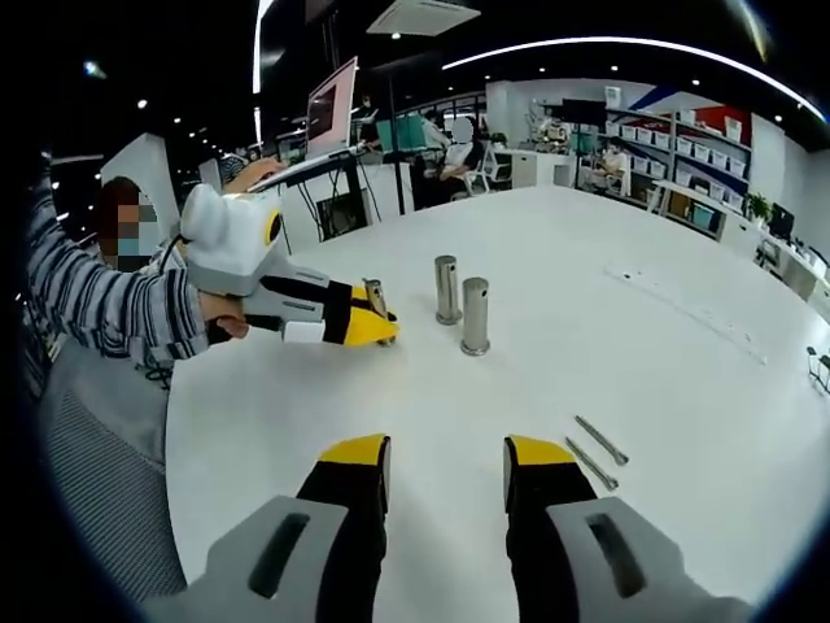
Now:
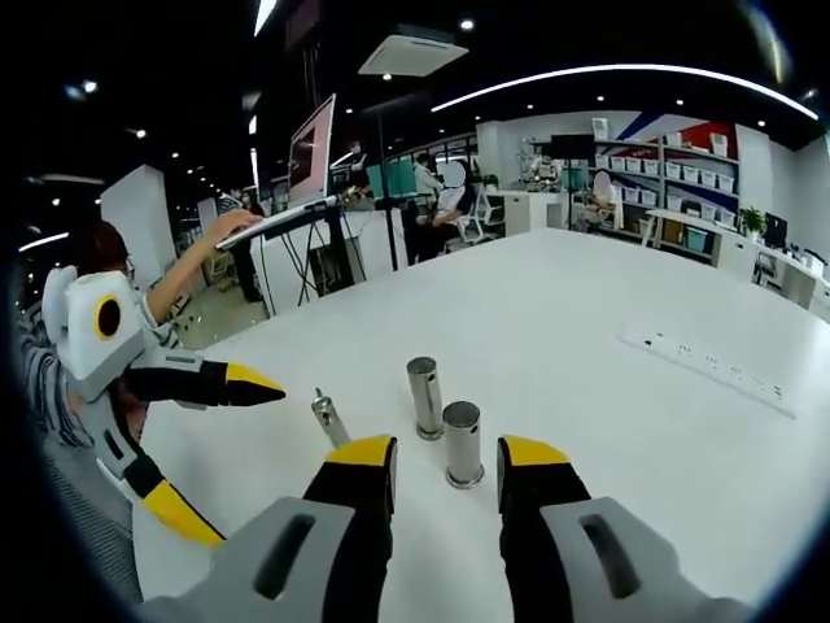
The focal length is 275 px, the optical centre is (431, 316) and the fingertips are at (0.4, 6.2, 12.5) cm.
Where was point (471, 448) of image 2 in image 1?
[481, 320]
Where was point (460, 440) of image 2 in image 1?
[473, 310]
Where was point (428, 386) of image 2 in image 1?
[449, 275]
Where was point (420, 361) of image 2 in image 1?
[444, 257]
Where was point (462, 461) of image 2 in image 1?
[474, 330]
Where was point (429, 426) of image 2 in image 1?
[447, 313]
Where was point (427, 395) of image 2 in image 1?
[448, 283]
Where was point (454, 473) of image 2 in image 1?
[468, 343]
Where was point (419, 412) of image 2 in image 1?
[440, 302]
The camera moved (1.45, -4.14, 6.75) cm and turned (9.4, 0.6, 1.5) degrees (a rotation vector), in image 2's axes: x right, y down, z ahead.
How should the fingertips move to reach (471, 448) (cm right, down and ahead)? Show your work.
Same point in image 1: (481, 320)
Lens distortion: too large to triangulate
Estimated depth ≈ 13.7 cm
Right of the camera ≈ 2.2 cm
Down from the camera ≈ 7.2 cm
Offset = (right, down, depth) - fingertips = (2.2, 7.2, 13.7) - (0.4, 6.2, 12.5) = (1.8, 1.0, 1.2) cm
Between the fingers? maybe
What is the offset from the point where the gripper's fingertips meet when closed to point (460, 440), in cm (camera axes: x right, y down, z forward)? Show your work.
Same point in image 1: (473, 310)
Lens distortion: too large to triangulate
Estimated depth ≈ 13.3 cm
Right of the camera ≈ 1.5 cm
Down from the camera ≈ 6.5 cm
Offset = (right, down, depth) - fingertips = (1.5, 6.5, 13.3) - (0.4, 6.2, 12.5) = (1.1, 0.3, 0.8) cm
Between the fingers? maybe
